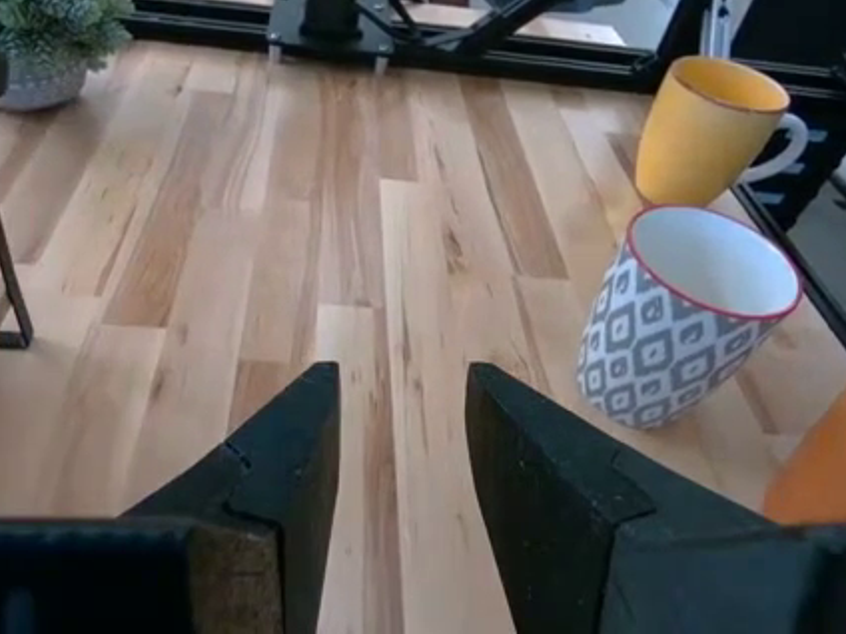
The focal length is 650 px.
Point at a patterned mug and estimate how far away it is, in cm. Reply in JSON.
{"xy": [689, 314], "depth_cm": 29.6}
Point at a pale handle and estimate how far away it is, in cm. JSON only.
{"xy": [799, 134], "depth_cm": 50.2}
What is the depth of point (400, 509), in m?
0.316
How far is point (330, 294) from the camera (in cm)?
41.8
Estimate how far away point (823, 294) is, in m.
0.471
